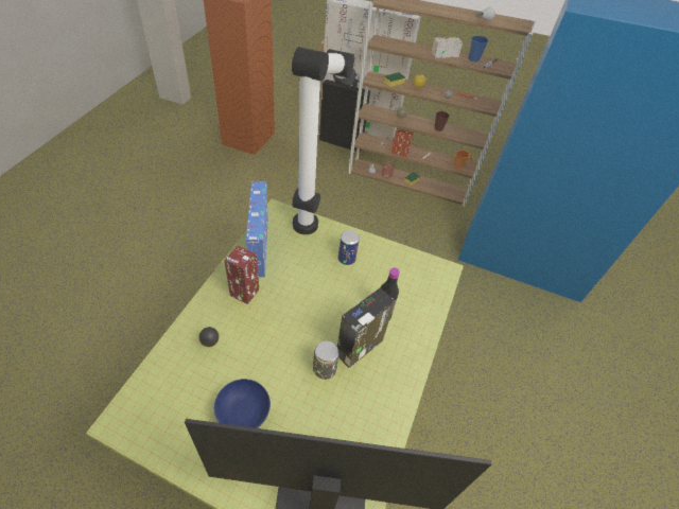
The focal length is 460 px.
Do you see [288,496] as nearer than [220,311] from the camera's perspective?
Yes

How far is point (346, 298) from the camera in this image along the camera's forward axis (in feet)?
5.136

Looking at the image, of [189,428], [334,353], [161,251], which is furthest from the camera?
[161,251]

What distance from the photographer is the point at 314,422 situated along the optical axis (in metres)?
1.275

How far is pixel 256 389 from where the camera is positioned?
129.8 cm

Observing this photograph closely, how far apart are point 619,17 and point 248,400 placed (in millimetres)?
1764

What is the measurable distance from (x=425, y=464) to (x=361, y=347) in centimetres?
54.7

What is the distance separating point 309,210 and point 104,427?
94.2 cm

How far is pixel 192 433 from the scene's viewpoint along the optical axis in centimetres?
81.0

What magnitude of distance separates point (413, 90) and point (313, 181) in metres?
1.333

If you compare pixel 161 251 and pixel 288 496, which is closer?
pixel 288 496

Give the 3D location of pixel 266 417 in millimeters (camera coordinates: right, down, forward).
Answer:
(-199, 441, 1225)

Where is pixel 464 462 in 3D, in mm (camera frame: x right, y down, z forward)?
(207, 351, 789)

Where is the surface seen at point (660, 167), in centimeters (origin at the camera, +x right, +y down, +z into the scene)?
(126.2, -34.6, 191.8)

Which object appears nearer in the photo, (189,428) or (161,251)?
(189,428)

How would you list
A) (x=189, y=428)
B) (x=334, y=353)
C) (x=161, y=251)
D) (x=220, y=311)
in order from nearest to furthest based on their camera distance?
(x=189, y=428) → (x=334, y=353) → (x=220, y=311) → (x=161, y=251)

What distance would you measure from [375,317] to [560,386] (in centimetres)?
139.4

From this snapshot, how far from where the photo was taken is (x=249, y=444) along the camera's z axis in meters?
0.827

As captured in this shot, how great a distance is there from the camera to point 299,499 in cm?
113.3

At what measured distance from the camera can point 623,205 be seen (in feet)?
6.840

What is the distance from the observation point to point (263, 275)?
5.190ft

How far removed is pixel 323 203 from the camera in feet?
9.542

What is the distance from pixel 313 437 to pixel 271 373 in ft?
1.967
